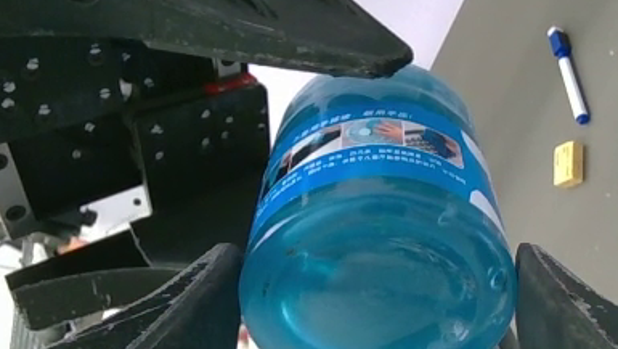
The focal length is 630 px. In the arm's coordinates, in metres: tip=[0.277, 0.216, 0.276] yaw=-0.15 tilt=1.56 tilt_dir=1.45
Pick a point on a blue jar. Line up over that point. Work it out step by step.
Blue jar: pixel (378, 277)
Going straight down, the gripper lands at: (382, 256)
Error right in the image: about 0.009 m
Error up in the image: about -0.011 m
Image right, in the arm's axes = (cos(yaw), sin(yaw)) = (cos(-0.15), sin(-0.15)) = (0.989, -0.149)
Image up, in the arm's axes = (-sin(yaw), cos(yaw)) = (0.149, 0.989)
Move = error right * image right + error up * image up = 0.009 * (0.989, -0.149) + (-0.011) * (0.149, 0.989) = (0.007, -0.012) m
Goal = tip + move = (0.277, 0.216) + (0.007, -0.012) = (0.284, 0.204) m
Distance to move = sqrt(0.007^2 + (-0.012)^2) = 0.014 m
Lined up already (within 0.02 m)? 0.014 < 0.02, so yes
